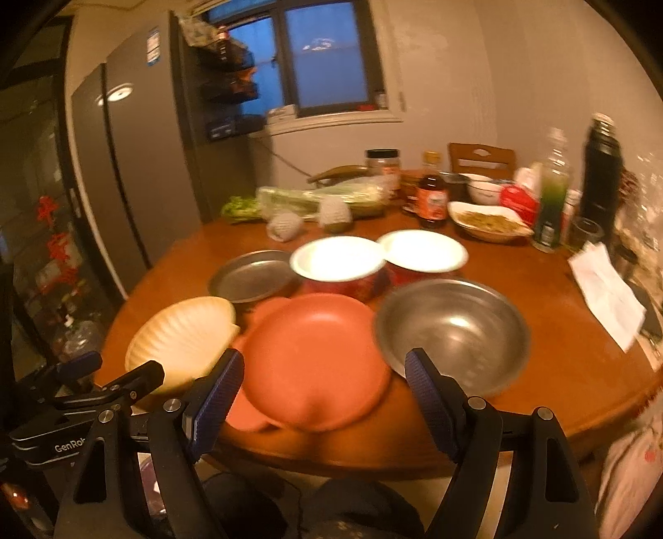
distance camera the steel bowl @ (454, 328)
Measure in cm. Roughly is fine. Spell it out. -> twenty-four centimetres
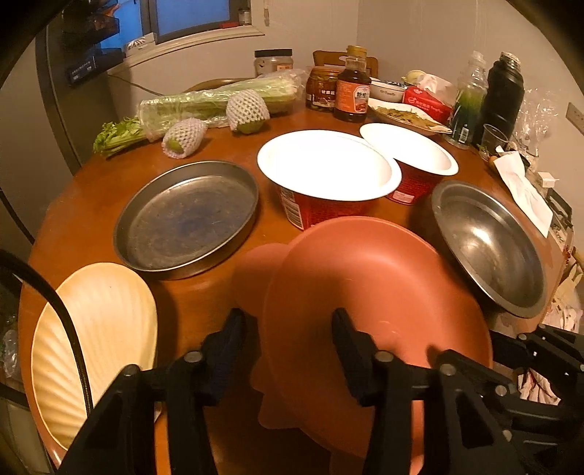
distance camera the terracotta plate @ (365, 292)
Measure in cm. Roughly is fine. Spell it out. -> fourteen centimetres
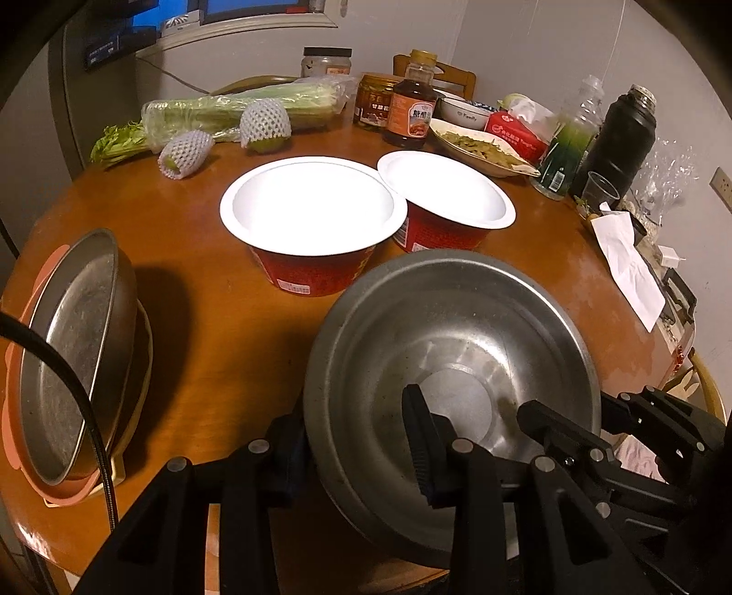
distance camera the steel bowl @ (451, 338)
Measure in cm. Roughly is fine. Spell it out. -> fifteen centimetres
